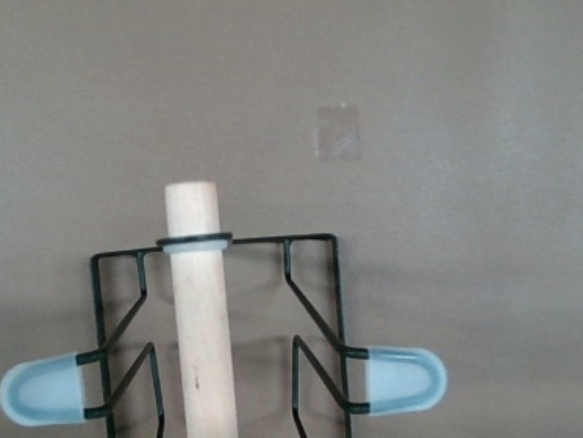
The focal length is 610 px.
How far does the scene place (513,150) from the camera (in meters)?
0.341

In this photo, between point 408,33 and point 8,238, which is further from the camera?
point 408,33

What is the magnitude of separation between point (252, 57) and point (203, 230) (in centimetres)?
19.9

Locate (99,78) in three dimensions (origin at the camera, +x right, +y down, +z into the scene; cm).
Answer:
(-10.2, -7.4, 32.1)

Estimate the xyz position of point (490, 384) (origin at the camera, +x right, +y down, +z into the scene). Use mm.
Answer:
(107, 90, 334)

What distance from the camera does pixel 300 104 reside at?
0.331 m

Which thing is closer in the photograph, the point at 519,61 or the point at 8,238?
the point at 8,238

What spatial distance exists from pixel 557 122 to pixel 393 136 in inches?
3.47

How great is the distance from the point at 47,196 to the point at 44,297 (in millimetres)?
55

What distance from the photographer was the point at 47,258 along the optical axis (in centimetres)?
31.4

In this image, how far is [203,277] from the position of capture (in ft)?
0.484

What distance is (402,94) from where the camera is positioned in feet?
1.103

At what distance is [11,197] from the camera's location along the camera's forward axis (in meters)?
0.314

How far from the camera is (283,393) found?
0.322 metres

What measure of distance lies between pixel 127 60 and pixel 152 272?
0.114 metres

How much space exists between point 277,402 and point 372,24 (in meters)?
0.208

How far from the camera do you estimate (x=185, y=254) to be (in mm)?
149

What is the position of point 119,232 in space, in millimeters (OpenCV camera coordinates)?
(-92, 7, 318)

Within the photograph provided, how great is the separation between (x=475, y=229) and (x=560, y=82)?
3.53 inches

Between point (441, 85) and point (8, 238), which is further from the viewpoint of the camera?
point (441, 85)

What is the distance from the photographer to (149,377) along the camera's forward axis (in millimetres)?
316
